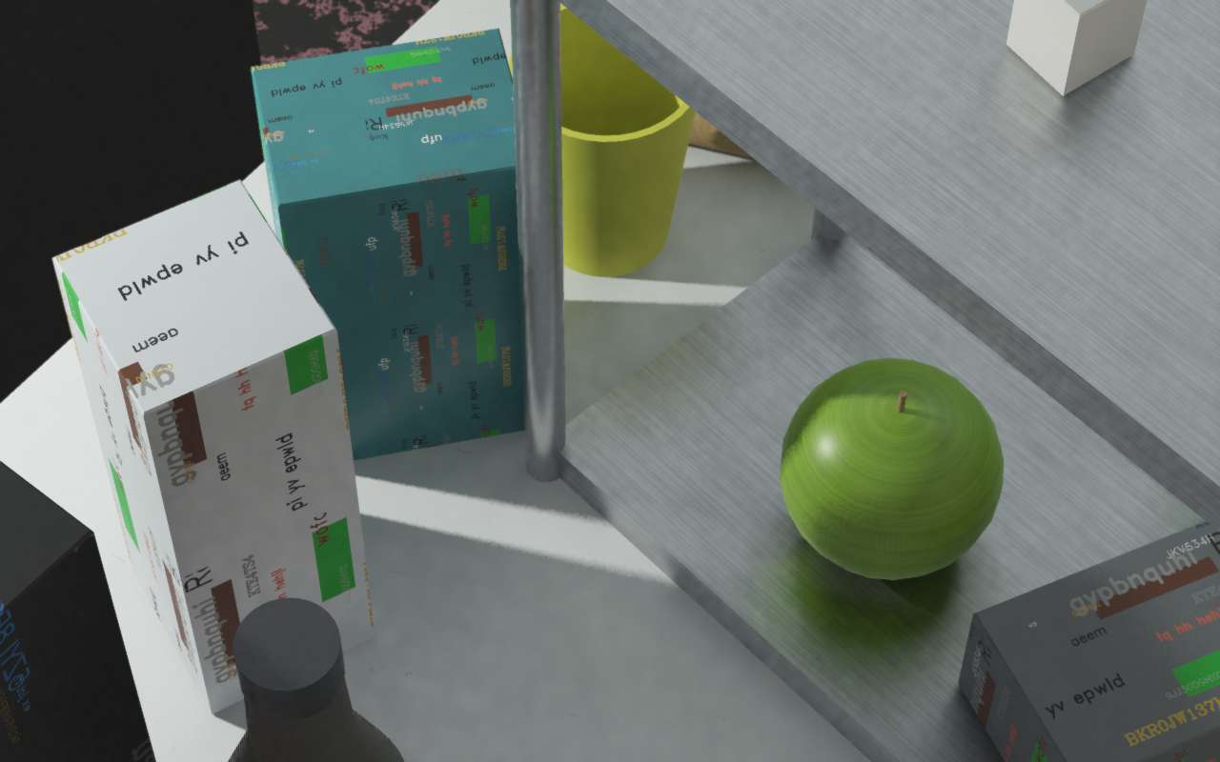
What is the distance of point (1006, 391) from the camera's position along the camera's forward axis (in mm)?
1088

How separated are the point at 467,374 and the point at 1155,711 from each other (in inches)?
11.38

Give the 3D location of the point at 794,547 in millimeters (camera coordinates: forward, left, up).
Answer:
(1045, -70, -63)

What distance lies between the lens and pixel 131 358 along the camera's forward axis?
0.877 metres

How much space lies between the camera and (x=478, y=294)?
1019 millimetres

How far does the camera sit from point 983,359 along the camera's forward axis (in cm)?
109.7

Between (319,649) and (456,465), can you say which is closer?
(319,649)

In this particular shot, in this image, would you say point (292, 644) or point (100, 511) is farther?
point (100, 511)

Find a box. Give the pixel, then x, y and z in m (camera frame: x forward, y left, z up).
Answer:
(219, 426), at (0.890, 0.125, -0.015)

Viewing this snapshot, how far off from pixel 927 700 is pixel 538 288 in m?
0.207

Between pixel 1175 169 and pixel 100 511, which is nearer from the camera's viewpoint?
pixel 1175 169

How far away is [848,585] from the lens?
40.78 inches

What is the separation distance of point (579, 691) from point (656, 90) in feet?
0.828

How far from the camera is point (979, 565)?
1041 mm

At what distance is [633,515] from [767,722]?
95mm

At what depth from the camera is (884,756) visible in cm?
100.1

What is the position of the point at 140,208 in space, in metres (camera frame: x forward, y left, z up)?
(1.697, 0.287, 0.106)

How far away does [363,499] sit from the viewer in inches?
42.43
